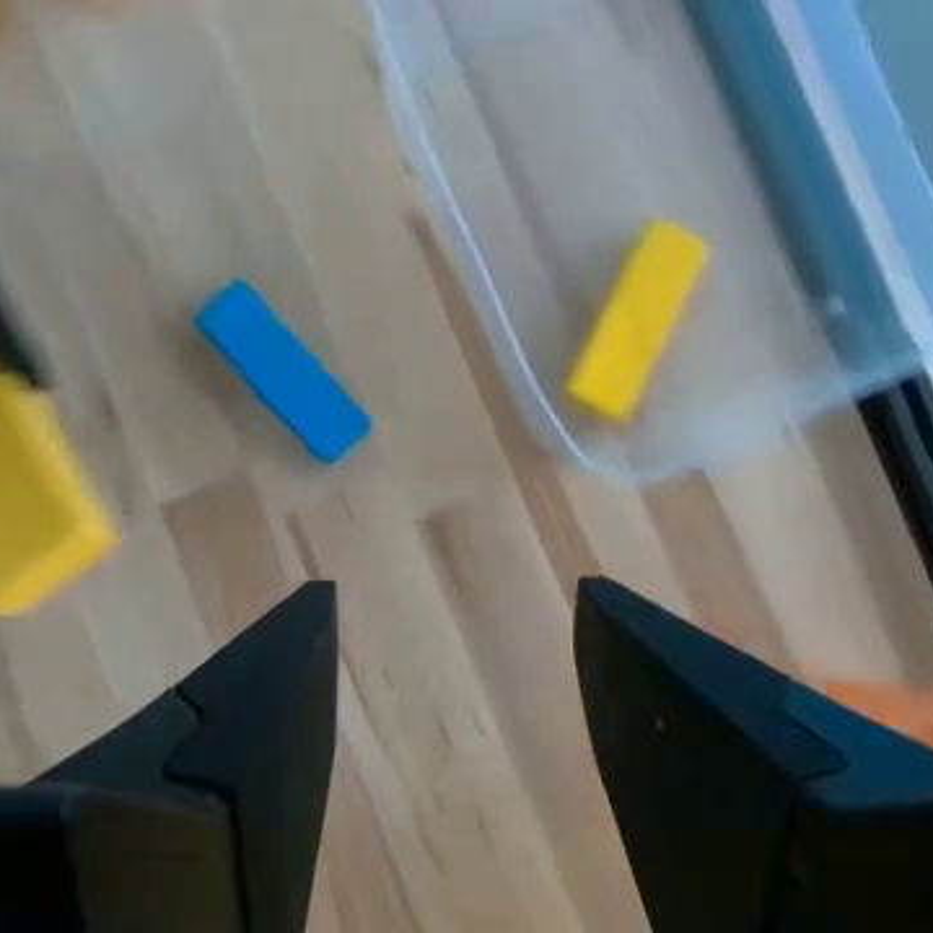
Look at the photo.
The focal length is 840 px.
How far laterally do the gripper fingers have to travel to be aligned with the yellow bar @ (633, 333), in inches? 3.2 right
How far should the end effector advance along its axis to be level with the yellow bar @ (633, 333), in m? 0.220
